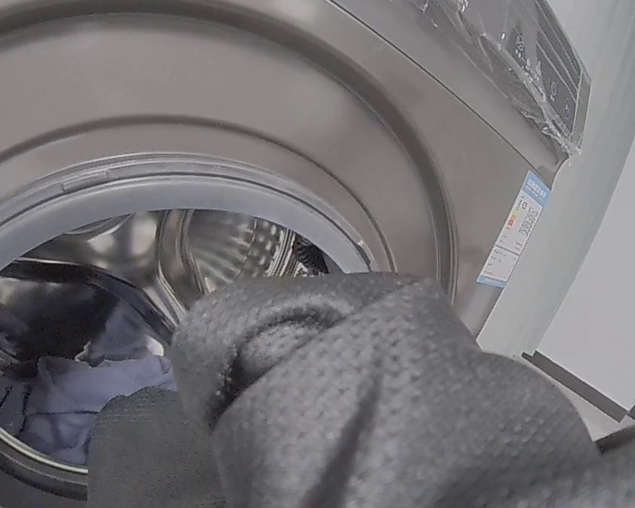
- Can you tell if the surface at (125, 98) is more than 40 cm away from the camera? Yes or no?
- no
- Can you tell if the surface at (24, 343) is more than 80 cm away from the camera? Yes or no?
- no
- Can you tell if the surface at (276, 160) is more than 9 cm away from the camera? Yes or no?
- yes
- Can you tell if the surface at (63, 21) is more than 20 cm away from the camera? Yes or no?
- no
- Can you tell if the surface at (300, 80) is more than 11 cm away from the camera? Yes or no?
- yes
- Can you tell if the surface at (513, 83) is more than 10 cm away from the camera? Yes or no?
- yes
